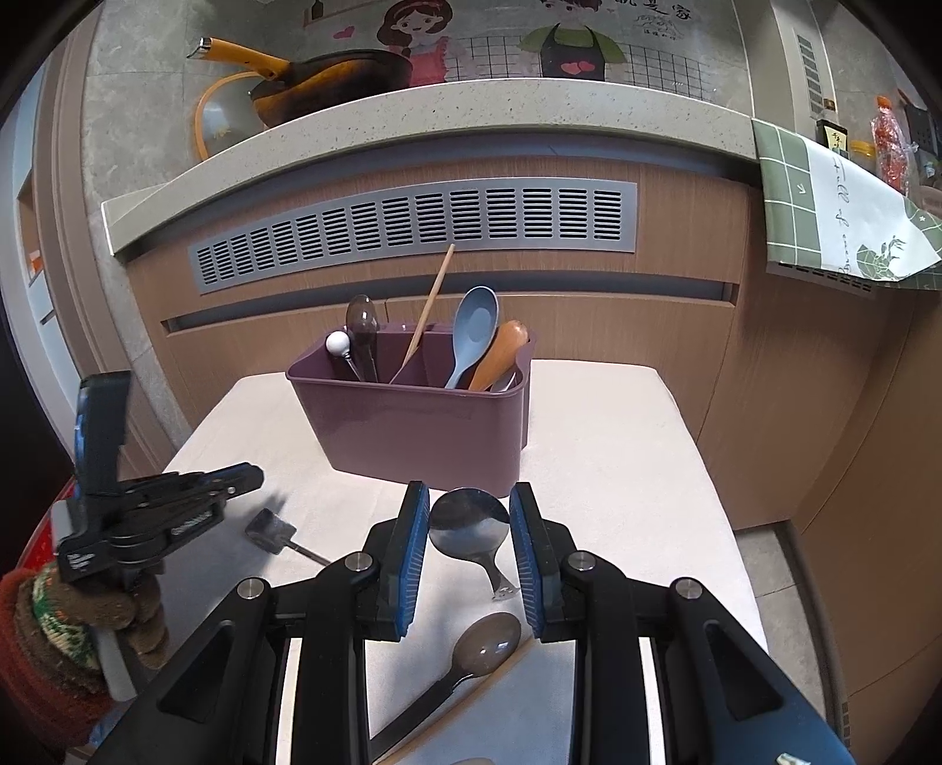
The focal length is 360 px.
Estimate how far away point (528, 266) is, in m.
0.373
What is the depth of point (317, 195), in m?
0.342
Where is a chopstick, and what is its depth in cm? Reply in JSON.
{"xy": [524, 647], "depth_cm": 17.8}
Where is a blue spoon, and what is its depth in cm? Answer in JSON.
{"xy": [476, 319], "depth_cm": 27.3}
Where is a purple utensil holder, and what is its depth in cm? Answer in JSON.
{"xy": [407, 431], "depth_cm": 25.7}
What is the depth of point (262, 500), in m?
0.290
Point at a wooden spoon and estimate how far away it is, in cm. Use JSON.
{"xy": [511, 338], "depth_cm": 26.2}
